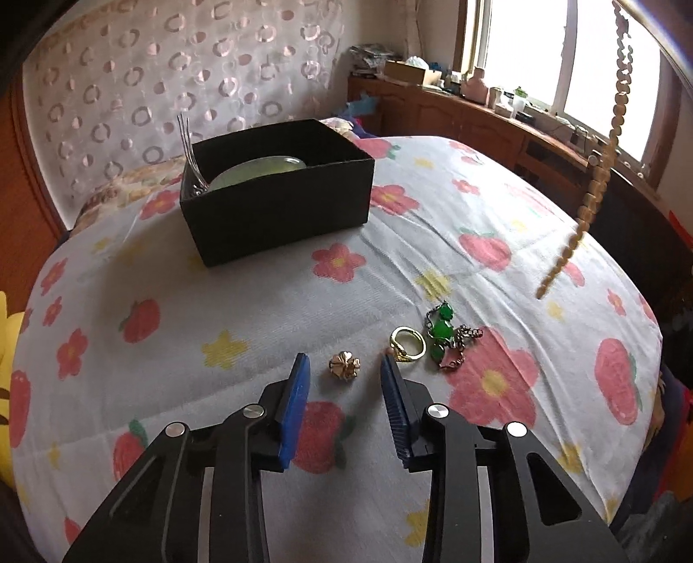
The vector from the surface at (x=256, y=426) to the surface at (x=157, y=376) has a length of 94 millimeters.
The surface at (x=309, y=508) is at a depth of 86 millimeters.
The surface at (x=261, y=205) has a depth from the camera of 152 millimeters.
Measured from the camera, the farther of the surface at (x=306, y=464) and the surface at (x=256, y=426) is the surface at (x=306, y=464).
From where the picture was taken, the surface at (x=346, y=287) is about 163 millimeters away.
